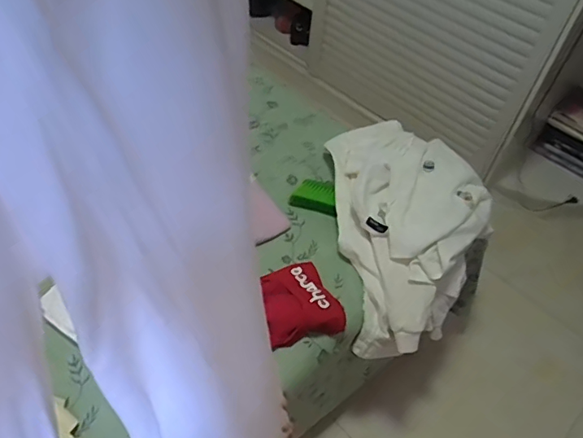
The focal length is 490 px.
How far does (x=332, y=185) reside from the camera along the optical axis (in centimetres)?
129.7

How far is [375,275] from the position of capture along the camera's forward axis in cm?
110.7

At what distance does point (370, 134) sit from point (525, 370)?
3.130 feet

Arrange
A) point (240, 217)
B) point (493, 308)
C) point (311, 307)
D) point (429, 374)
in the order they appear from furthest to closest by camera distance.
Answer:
point (493, 308) → point (429, 374) → point (311, 307) → point (240, 217)

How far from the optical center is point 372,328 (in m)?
1.093

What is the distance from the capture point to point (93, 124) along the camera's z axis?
26.1cm

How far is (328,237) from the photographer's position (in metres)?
1.206

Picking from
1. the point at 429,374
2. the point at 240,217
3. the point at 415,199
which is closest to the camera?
the point at 240,217

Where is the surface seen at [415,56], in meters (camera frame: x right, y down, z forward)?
(0.487, -0.635, 1.938)

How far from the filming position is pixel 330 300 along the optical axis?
1.027 meters

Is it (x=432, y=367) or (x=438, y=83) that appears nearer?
(x=432, y=367)

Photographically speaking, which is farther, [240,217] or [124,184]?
[240,217]

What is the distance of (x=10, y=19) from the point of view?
201mm

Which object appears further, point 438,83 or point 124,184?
point 438,83

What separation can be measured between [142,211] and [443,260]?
2.853 feet

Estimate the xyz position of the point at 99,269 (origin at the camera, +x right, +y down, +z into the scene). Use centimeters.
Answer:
(-13.2, 3.4, 34.0)

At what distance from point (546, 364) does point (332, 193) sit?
3.212 ft

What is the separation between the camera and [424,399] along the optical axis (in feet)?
4.720

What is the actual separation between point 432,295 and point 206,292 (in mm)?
805

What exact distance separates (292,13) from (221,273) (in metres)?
2.220

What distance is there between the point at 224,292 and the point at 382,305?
0.718 m

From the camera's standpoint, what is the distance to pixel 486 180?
2155mm

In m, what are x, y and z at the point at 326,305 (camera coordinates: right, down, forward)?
(0.071, 0.177, 1.011)
